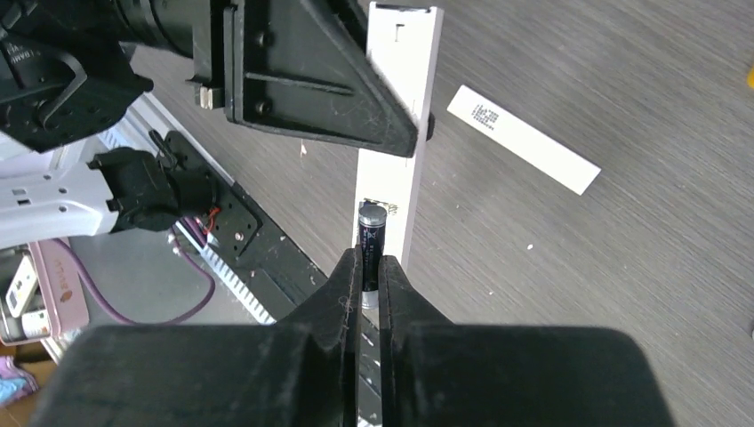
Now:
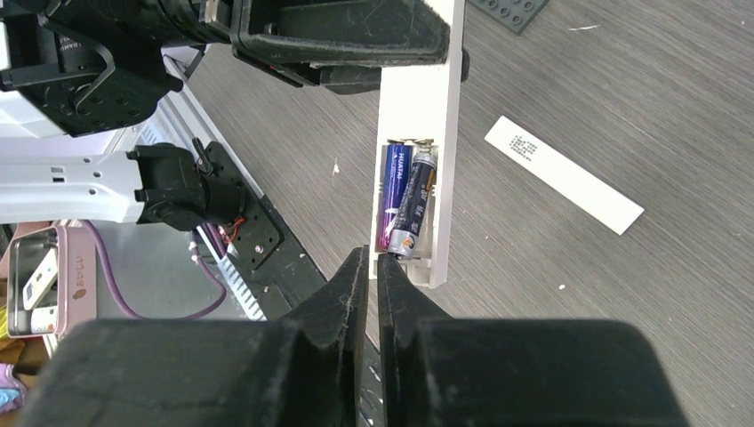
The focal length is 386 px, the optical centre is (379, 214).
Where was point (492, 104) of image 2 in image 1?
[451, 72]
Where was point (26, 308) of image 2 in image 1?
[14, 315]
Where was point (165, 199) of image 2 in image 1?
[139, 205]
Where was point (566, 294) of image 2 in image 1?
[534, 253]
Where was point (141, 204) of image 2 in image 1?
[115, 213]
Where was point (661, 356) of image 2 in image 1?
[618, 299]
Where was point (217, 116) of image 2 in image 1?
[170, 103]
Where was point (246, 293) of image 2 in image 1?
[234, 278]
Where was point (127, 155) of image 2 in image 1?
[88, 165]
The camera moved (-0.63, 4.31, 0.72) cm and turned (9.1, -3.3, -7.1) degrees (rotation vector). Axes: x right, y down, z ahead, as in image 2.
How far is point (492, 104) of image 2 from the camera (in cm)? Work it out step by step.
Match in image 1: (451, 72)
Lens distortion: small
Without the rotation = (451, 72) rotated by (-9.1, 3.3, 7.1) degrees = (484, 148)
Shift in y = 148 − 104 = 44 px
Pixels from centre = 148 − 214 = -66 px
Depth = (focal length × move down − pixels from centre × move ahead) ÷ shift = (386 × 4.31 − (-66) × 0.72) ÷ 44 = (1663.66 − (-47.52)) ÷ 44 = 1711.18 ÷ 44 = 38.9 cm
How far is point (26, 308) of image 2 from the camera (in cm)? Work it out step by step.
Match in image 1: (14, 315)
Lens distortion: small
Without the rotation = (14, 315) rotated by (-9.1, 3.3, 7.1) degrees = (26, 331)
Shift in y = 331 − 308 = 23 px
Pixels from centre = 331 − 214 = 117 px
Depth = (focal length × move down − pixels from centre × move ahead) ÷ shift = (386 × 4.31 − 117 × 0.72) ÷ 23 = (1663.66 − 84.24) ÷ 23 = 1579.42 ÷ 23 = 68.7 cm
